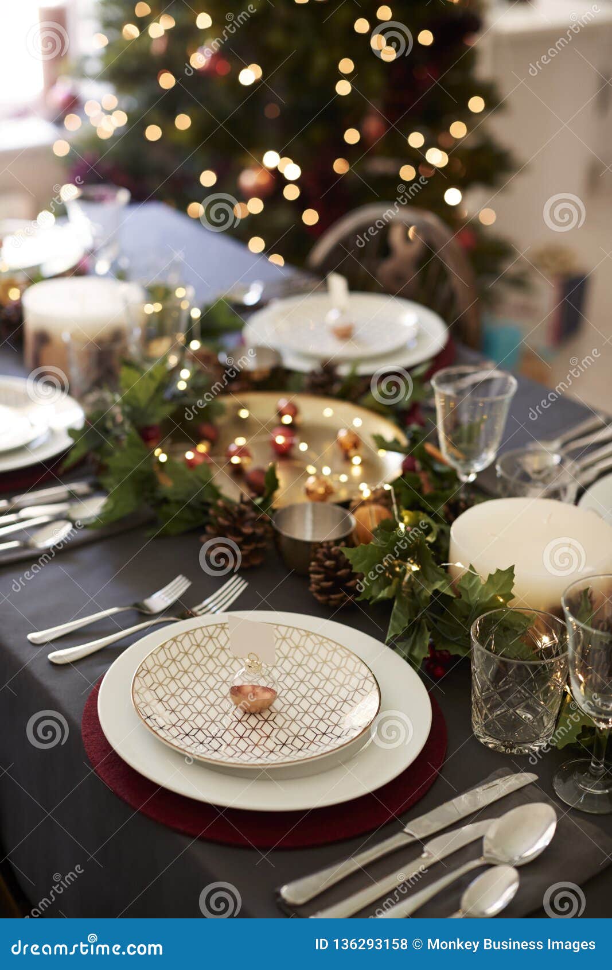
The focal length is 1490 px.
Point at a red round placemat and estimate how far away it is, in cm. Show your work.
Position in the image: (262, 821)
Edge pixels: (105, 783), (413, 803)
Size in the image = √((413 - 105)² + (803 - 783)²) = 309 px
True size ≈ 25.6 cm
Distance from the camera = focal length · true size / size in the image = 1490 · 25.6 / 309 = 123.4 cm
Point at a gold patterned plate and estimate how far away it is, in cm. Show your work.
Position in the image: (272, 734)
Edge pixels: (132, 691), (376, 711)
Size in the image = √((376 - 132)² + (711 - 691)²) = 245 px
True size ≈ 21.5 cm
Distance from the camera = focal length · true size / size in the image = 1490 · 21.5 / 245 = 130.8 cm
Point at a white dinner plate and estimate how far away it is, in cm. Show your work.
Position in the image: (264, 791)
Edge pixels: (104, 732), (429, 726)
Size in the image = √((429 - 104)² + (732 - 726)²) = 325 px
True size ≈ 27.7 cm
Distance from the camera = focal length · true size / size in the image = 1490 · 27.7 / 325 = 127.0 cm
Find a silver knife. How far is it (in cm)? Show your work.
Position in the image: (404, 837)
Edge pixels: (282, 899), (530, 773)
Size in the image = √((530 - 282)² + (899 - 773)²) = 278 px
True size ≈ 22.5 cm
Distance from the camera = focal length · true size / size in the image = 1490 · 22.5 / 278 = 120.6 cm
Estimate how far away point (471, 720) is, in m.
1.334
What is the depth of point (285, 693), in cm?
133.4
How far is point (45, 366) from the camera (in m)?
2.012
